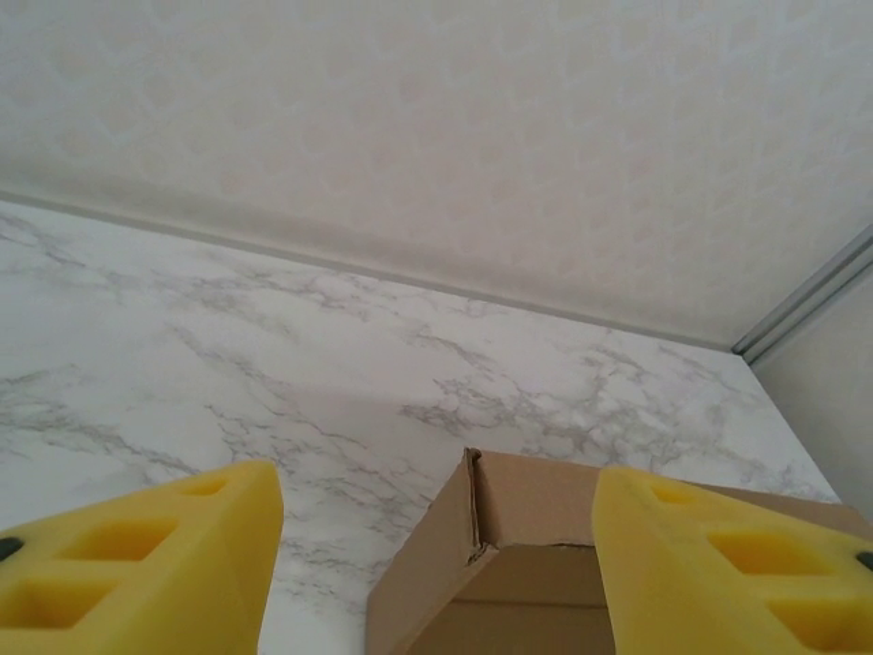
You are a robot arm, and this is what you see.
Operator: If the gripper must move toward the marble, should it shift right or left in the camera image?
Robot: Left
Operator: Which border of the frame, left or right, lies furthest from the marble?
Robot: Right
